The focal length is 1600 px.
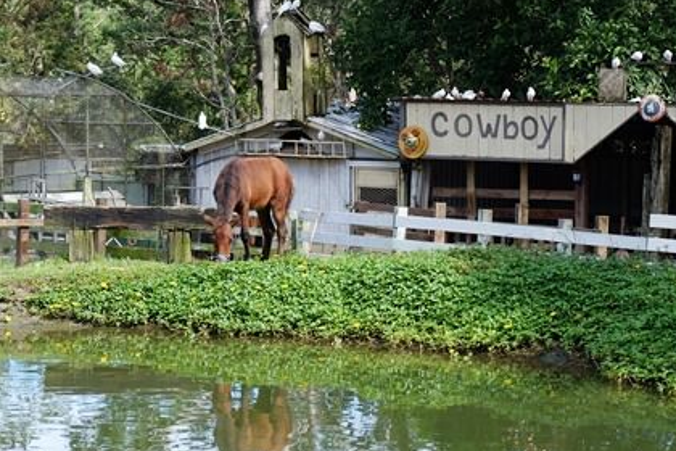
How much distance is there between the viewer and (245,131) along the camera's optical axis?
29.7 metres

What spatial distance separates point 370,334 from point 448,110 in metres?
7.37

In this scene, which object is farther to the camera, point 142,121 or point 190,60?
point 190,60

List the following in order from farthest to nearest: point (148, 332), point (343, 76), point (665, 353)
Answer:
point (343, 76) → point (148, 332) → point (665, 353)

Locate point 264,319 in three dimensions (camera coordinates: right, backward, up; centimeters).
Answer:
(-92, -2021, -119)

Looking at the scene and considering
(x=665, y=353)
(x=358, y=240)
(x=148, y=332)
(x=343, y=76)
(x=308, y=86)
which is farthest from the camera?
(x=343, y=76)

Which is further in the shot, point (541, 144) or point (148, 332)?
point (541, 144)

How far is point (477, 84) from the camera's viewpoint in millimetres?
30472

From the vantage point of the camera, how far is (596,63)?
27610mm

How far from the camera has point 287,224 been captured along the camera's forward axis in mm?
24738

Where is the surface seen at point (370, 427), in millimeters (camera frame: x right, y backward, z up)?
(300, -14539, -1836)

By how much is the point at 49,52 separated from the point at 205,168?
14.2 m

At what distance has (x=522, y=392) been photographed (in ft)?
55.1

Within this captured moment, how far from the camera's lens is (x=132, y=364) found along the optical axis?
18.2m

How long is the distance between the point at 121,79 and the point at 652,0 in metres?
18.9

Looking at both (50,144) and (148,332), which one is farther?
(50,144)

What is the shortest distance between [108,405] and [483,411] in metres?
3.64

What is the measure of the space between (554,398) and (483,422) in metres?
1.68

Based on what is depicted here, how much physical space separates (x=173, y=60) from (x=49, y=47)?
3.64 meters

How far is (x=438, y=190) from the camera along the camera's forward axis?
27391 mm

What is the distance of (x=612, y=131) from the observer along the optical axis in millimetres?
25115

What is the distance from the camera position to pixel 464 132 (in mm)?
26184

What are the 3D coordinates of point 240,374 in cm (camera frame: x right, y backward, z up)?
(-107, -1762, -164)
